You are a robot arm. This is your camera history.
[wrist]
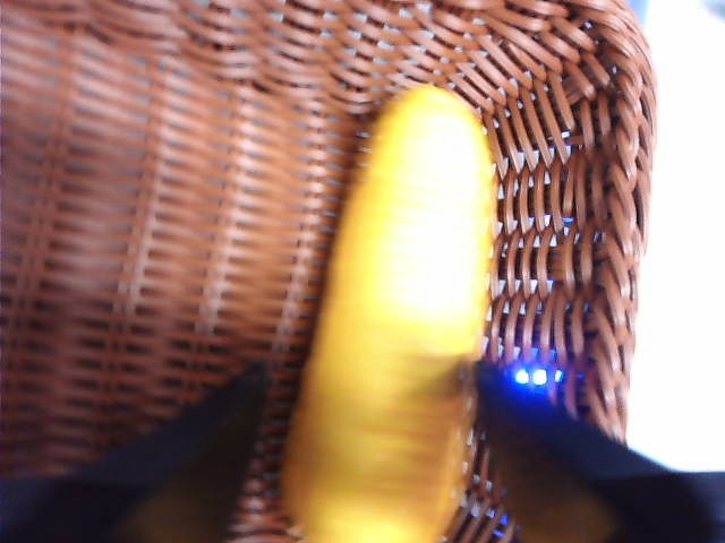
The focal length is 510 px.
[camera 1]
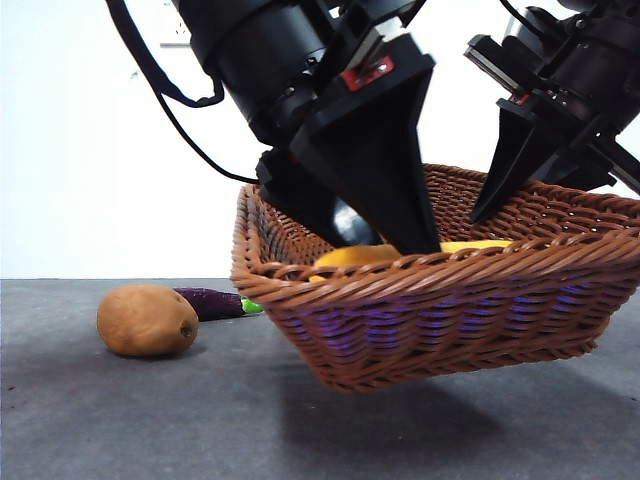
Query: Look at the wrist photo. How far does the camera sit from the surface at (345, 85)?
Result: 16.4 cm
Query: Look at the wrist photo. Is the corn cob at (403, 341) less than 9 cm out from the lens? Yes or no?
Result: No
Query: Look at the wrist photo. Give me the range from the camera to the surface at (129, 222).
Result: 14.0 cm
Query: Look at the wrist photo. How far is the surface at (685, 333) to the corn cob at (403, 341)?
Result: 17.8 cm
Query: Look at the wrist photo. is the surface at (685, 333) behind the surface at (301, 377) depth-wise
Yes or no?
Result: Yes
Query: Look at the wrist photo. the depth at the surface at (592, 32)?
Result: 15.8 cm
